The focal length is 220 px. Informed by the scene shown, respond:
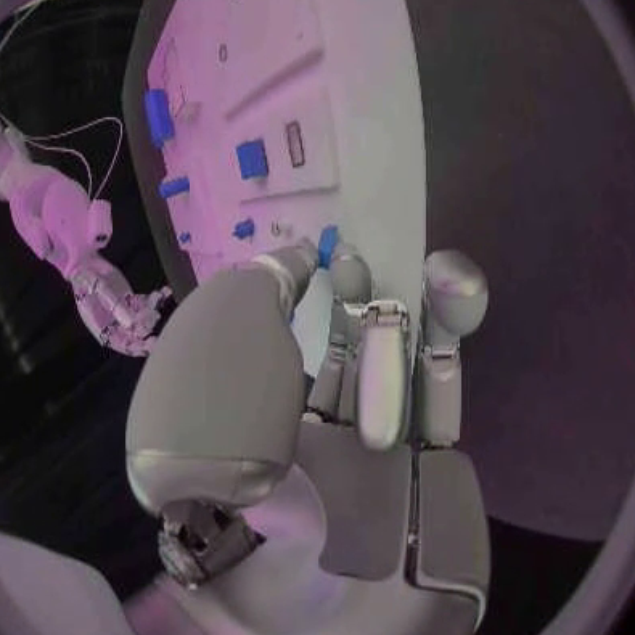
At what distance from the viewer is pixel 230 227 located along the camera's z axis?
217 millimetres

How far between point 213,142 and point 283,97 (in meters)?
0.10

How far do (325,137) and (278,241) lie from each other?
0.09m

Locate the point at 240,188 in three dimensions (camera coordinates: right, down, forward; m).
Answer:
(-0.070, -0.094, 0.175)

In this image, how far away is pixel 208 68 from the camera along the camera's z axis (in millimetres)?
127

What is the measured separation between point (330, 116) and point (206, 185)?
169 millimetres

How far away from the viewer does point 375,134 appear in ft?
0.32

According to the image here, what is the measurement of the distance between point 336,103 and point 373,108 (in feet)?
0.07

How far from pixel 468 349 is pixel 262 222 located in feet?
0.60

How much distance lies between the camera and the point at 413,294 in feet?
0.42

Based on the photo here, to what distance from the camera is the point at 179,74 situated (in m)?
0.14

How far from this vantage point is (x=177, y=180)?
0.20 meters

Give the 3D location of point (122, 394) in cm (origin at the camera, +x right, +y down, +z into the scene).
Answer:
(-89.9, 31.8, 73.6)

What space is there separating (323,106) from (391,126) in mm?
40

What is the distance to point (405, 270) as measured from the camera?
12.6 cm

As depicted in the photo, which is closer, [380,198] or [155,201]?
[380,198]

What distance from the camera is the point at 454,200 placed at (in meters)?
0.09

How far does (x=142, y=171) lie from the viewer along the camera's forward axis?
38.7 centimetres

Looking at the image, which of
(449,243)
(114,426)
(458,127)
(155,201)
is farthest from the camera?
(114,426)

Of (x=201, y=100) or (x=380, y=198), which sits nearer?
(x=380, y=198)

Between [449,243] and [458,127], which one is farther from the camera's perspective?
[449,243]

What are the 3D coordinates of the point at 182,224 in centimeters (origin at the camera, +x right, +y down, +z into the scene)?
(-20.9, -11.4, 28.1)

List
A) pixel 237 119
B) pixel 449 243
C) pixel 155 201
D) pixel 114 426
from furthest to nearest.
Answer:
1. pixel 114 426
2. pixel 155 201
3. pixel 237 119
4. pixel 449 243
